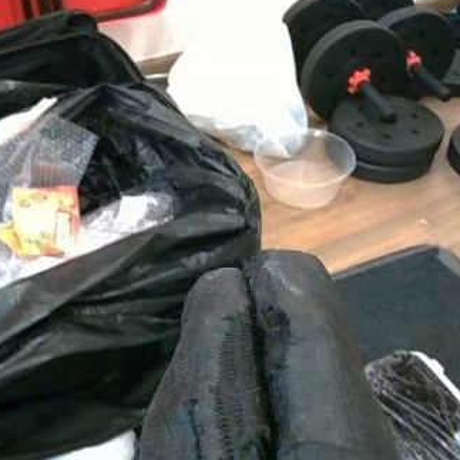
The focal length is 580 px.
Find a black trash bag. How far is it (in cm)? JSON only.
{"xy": [44, 369], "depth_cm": 44.6}
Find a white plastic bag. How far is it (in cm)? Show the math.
Pixel: (234, 89)
Endpoints: (220, 26), (248, 150)
Size in the image = sqrt((248 - 220)^2 + (150 - 26)^2) = 127 px
Actual size: about 22.4 cm
Distance from the camera = focal length * actual size / size in the image = 580 * 22.4 / 127 = 102.3 cm
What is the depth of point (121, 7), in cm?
104.1
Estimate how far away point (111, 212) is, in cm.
64.9
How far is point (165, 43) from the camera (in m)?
1.180
